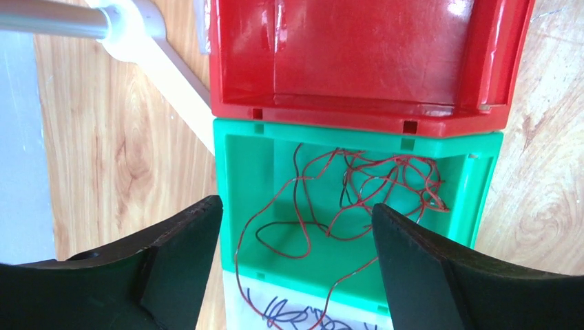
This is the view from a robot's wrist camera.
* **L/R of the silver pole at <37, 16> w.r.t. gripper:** left
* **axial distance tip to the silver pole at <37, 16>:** 0.122 m
